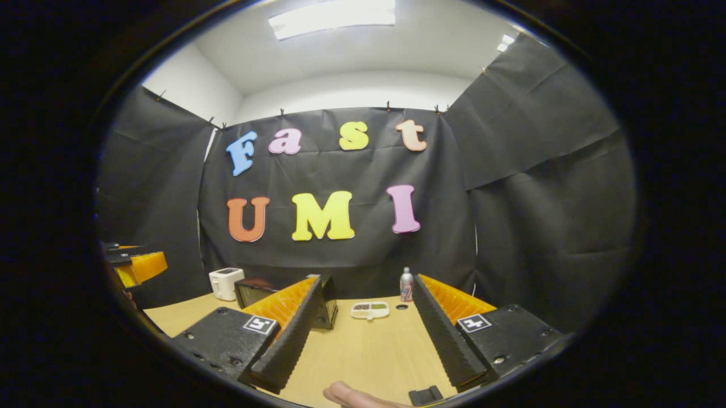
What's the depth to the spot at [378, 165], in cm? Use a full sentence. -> The camera is separated from the spot at [378, 165] by 104.4 centimeters.
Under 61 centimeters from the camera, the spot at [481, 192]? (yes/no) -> no
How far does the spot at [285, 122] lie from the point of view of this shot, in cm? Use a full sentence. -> The camera sees the spot at [285, 122] at a depth of 108.8 centimeters.
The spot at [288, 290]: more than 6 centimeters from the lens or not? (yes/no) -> yes
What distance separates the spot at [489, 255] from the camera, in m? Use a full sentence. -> The camera sees the spot at [489, 255] at a depth of 0.793 meters.
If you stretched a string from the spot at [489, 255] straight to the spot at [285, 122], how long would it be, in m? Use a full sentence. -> The distance from the spot at [489, 255] to the spot at [285, 122] is 1.635 meters.
